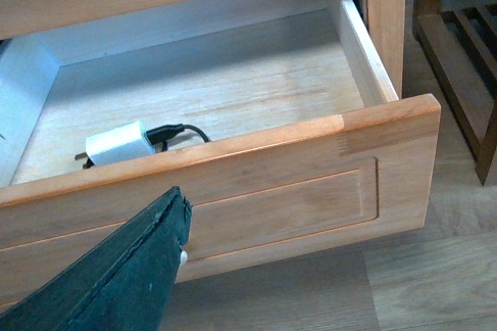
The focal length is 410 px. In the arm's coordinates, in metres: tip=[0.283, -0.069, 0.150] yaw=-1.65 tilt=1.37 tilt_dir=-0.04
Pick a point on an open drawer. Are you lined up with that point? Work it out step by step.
Open drawer: pixel (279, 198)
Where the gripper would land if lowered vertically: below the picture
Offset right in the picture ≈ -0.048 m
Offset up in the picture ≈ 0.095 m
Picture right, in the arm's axes = (cos(yaw), sin(yaw)) = (cos(-1.65), sin(-1.65)) = (-0.079, -0.997)
Picture up, in the arm's axes = (-sin(yaw), cos(yaw)) = (0.997, -0.079)
Move = offset right × picture right + offset up × picture up = -0.048 × (-0.079, -0.997) + 0.095 × (0.997, -0.079) = (0.099, 0.040) m
Target = tip + move = (0.283, -0.069) + (0.099, 0.040) = (0.382, -0.029) m
Distance to move = √(0.099² + 0.040²) = 0.107 m
Lined up (within 0.02 m)? 0.107 ≥ 0.02, so no
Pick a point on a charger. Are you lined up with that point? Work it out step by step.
Charger: pixel (120, 143)
Where the gripper would land if lowered vertically: below the picture
Offset right in the picture ≈ -0.197 m
Offset up in the picture ≈ 0.176 m
Picture right, in the arm's axes = (cos(yaw), sin(yaw)) = (cos(-1.65), sin(-1.65)) = (-0.079, -0.997)
Picture up, in the arm's axes = (-sin(yaw), cos(yaw)) = (0.997, -0.079)
Move = offset right × picture right + offset up × picture up = -0.197 × (-0.079, -0.997) + 0.176 × (0.997, -0.079) = (0.191, 0.183) m
Target = tip + move = (0.283, -0.069) + (0.191, 0.183) = (0.474, 0.114) m
Distance to move = √(0.191² + 0.183²) = 0.265 m
Lined up (within 0.02 m)? 0.265 ≥ 0.02, so no
